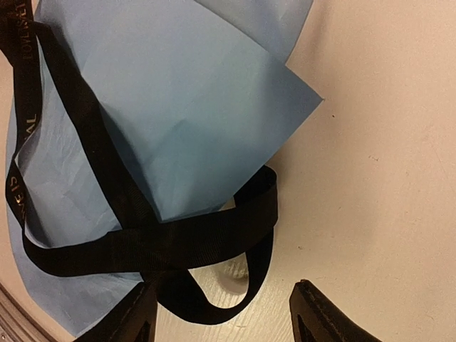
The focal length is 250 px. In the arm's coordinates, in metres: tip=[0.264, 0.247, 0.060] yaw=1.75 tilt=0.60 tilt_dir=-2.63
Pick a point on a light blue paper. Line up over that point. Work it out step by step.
Light blue paper: at (201, 106)
Going straight down, the gripper lands at: (247, 257)
Error right in the image ≈ -0.017 m
Error up in the image ≈ 0.089 m
Image right, in the arm's axes = (cos(yaw), sin(yaw)) = (cos(1.75), sin(1.75)) = (-0.178, 0.984)
Image up, in the arm's axes = (-sin(yaw), cos(yaw)) = (-0.984, -0.178)
Move = error right * image right + error up * image up = -0.017 * (-0.178, 0.984) + 0.089 * (-0.984, -0.178) = (-0.085, -0.033) m
Target = tip + move = (0.264, 0.247) + (-0.085, -0.033) = (0.179, 0.214) m
Distance to move = sqrt((-0.085)^2 + (-0.033)^2) = 0.091 m
Lined up before moving (within 0.02 m)? 0.091 >= 0.02, so no
